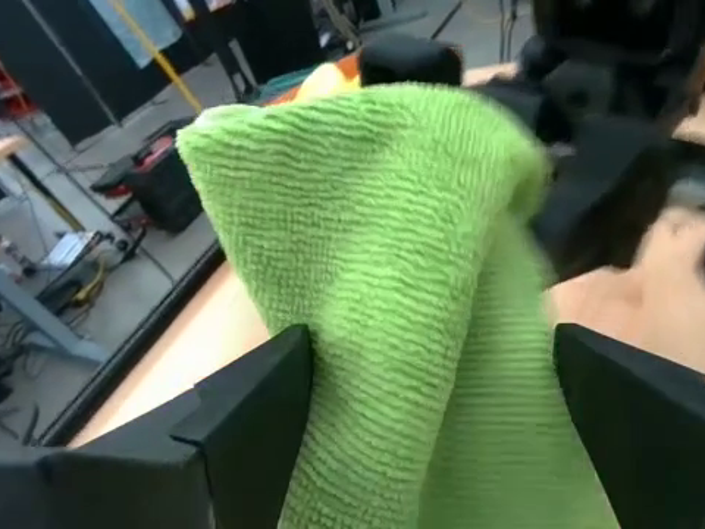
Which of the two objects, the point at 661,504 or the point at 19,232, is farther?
the point at 19,232

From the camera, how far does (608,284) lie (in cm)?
34.8

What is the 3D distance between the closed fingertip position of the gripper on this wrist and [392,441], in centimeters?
2.2

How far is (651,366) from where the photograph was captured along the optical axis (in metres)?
0.08

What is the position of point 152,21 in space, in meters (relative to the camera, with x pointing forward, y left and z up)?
(5.513, 2.241, 2.730)

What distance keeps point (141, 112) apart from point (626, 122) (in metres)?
6.11

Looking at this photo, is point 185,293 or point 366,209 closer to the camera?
point 366,209

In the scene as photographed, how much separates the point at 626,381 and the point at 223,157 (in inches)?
3.58

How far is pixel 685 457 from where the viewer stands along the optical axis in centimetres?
6.3

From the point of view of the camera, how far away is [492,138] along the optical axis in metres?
0.11

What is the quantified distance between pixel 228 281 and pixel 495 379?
0.48 m

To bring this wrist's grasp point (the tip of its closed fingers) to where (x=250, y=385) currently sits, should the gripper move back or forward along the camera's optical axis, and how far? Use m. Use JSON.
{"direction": "back", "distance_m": 0.032}

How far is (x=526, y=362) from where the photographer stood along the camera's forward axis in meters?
0.11

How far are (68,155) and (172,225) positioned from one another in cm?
296.7

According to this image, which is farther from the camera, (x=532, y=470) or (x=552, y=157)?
(x=552, y=157)

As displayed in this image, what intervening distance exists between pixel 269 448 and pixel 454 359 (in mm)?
41

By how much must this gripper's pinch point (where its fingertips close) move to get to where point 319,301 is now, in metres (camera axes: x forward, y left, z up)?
(0.001, 0.026, 0.012)

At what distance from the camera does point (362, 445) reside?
9.7 centimetres

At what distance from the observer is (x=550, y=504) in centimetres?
10.7

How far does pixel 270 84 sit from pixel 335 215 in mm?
4971

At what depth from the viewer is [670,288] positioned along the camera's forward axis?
0.32 m

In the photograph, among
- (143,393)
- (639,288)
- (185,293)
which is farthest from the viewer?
(185,293)

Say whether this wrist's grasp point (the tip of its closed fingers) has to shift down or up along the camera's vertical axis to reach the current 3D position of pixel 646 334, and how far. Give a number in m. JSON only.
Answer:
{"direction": "down", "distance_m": 0.027}

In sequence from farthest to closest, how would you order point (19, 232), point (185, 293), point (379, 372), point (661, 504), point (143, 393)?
point (19, 232) → point (185, 293) → point (143, 393) → point (379, 372) → point (661, 504)

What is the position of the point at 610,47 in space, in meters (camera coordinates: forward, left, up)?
(0.169, -0.095, 0.080)

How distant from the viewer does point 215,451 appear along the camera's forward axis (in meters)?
0.07

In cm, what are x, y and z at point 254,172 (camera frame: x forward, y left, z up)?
(10.8, 2.1, 2.0)
